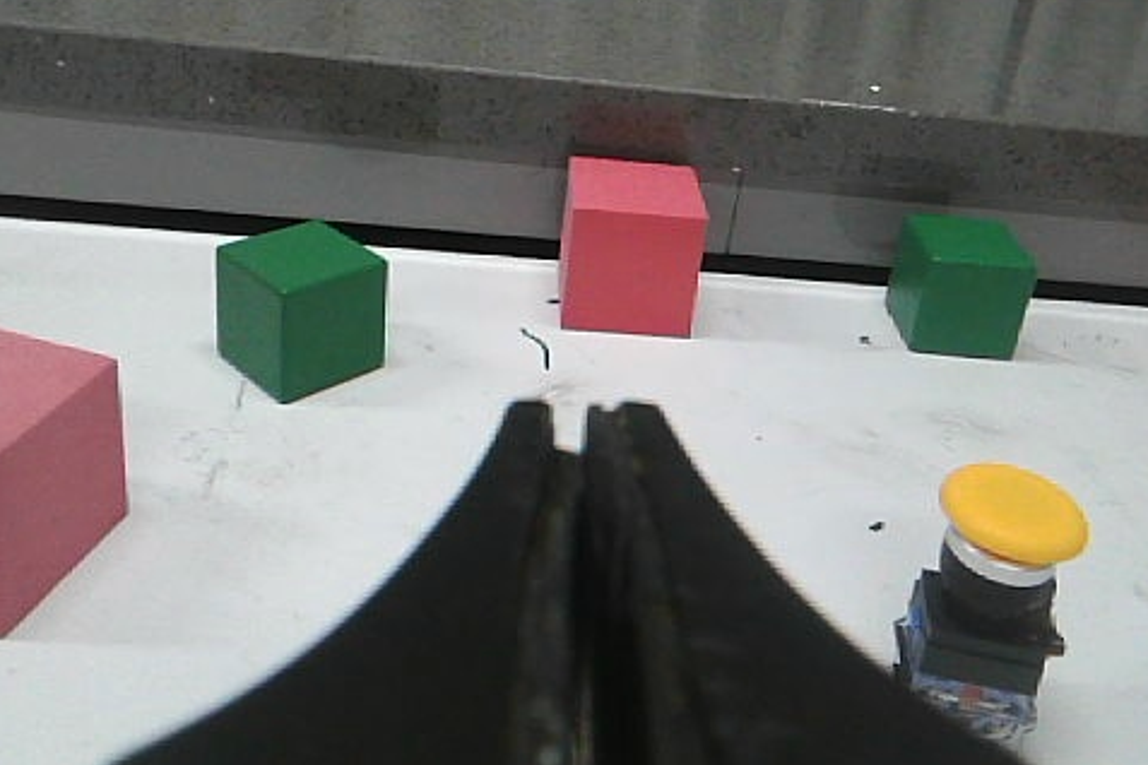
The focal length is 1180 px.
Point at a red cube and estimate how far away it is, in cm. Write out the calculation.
Pixel: (634, 217)
Opposite edges: (625, 330), (639, 165)
Size in the image = √((639 - 625)² + (330 - 165)²) = 166 px
True size ≈ 7.7 cm
Distance from the camera = focal length · true size / size in the image = 1180 · 7.7 / 166 = 54.7 cm
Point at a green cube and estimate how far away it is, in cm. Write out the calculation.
Pixel: (297, 289)
Opposite edges: (302, 224), (302, 395)
Size in the image = 395 - 224 = 171 px
True size ≈ 6.9 cm
Distance from the camera = focal length · true size / size in the image = 1180 · 6.9 / 171 = 47.6 cm
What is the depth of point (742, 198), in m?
0.582
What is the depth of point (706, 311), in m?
0.556
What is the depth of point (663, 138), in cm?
56.6
